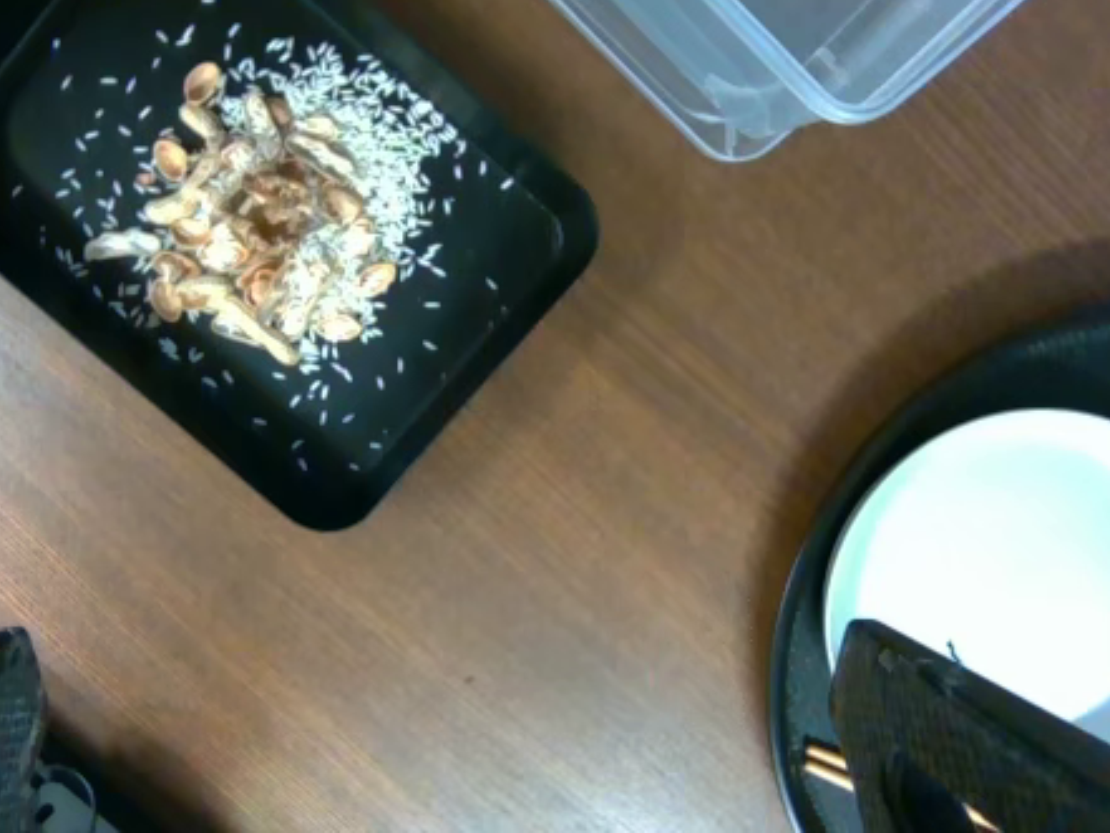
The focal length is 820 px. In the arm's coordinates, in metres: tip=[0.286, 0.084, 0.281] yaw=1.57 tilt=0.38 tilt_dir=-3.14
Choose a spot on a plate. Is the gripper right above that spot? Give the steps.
Plate: pixel (1033, 552)
Where the gripper would land: (444, 408)
Gap right in the image ~ 0.274 m
Gap up in the image ~ -0.064 m
Image right, in the arm's axes = (cos(yaw), sin(yaw)) = (cos(1.57), sin(1.57)) = (0.001, 1.000)
Image up, in the arm's axes = (-sin(yaw), cos(yaw)) = (-1.000, 0.001)
Move = gap right * image right + gap up * image up = 0.274 * (0.001, 1.000) + (-0.064) * (-1.000, 0.001) = (0.064, 0.274) m
New position = tip + move = (0.286, 0.084) + (0.064, 0.274) = (0.350, 0.358) m
Length of the move = sqrt(0.064**2 + 0.274**2) = 0.281 m
Lined up (within 0.02 m)? 0.281 >= 0.02, so no
